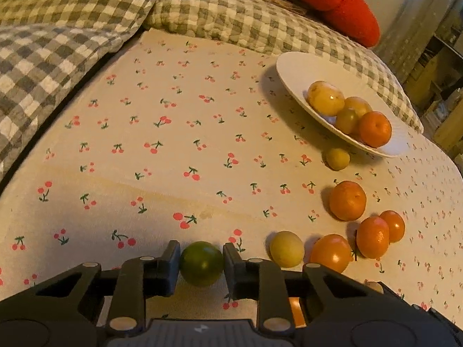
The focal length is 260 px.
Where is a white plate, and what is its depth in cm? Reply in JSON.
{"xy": [299, 70], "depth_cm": 32.5}
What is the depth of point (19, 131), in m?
0.17
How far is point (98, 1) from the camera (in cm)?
28.3
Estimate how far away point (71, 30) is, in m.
0.24
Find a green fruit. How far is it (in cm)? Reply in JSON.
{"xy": [201, 262], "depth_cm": 13.9}
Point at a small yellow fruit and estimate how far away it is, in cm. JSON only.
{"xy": [338, 159], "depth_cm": 25.2}
